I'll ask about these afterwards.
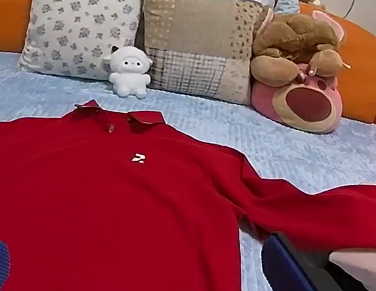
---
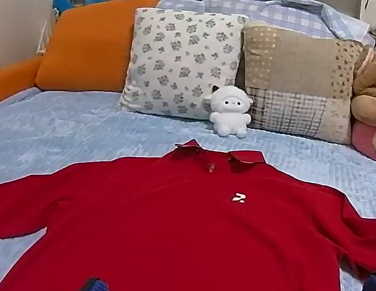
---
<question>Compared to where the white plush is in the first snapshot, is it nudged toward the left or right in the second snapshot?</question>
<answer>right</answer>
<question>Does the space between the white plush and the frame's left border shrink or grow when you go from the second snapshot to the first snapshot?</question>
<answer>shrink</answer>
